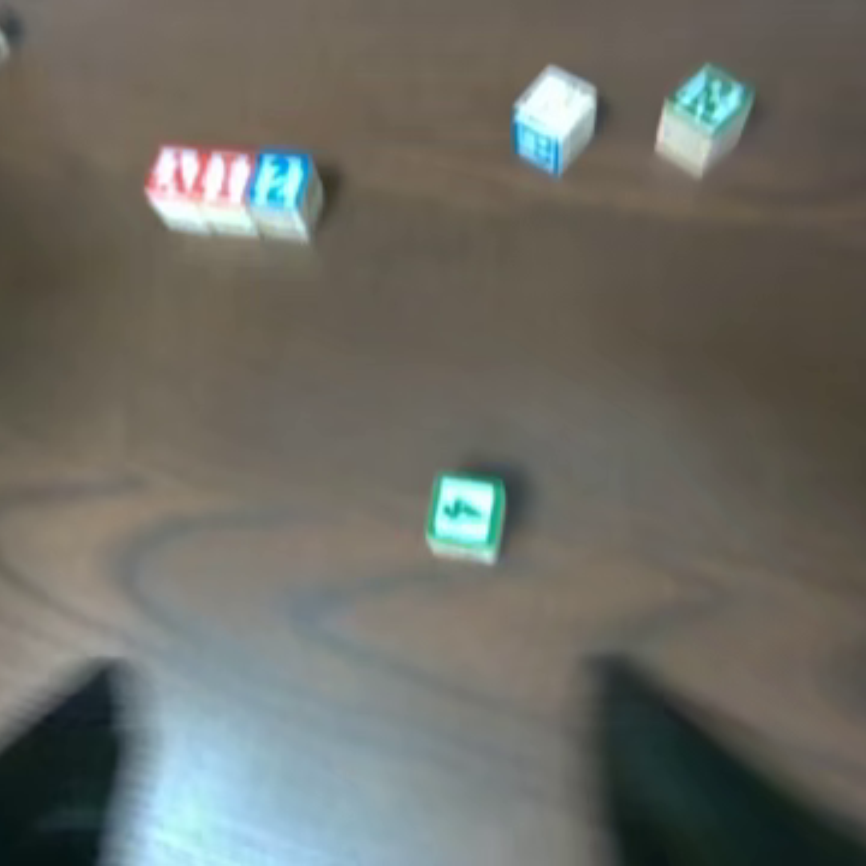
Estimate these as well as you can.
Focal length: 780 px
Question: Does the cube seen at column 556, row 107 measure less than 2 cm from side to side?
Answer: Nope.

